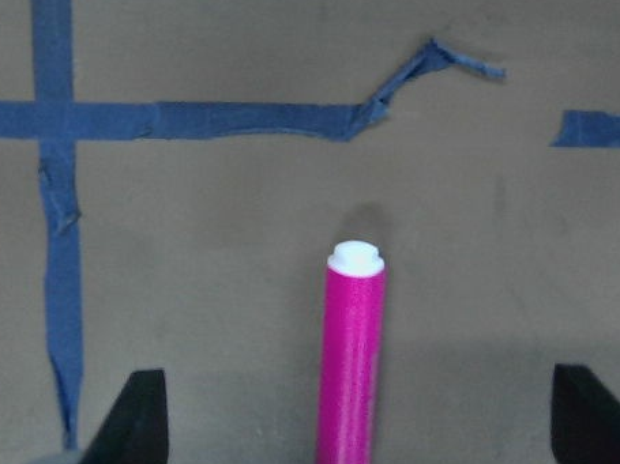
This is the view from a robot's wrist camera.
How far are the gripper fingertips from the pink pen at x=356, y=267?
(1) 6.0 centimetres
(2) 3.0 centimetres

2

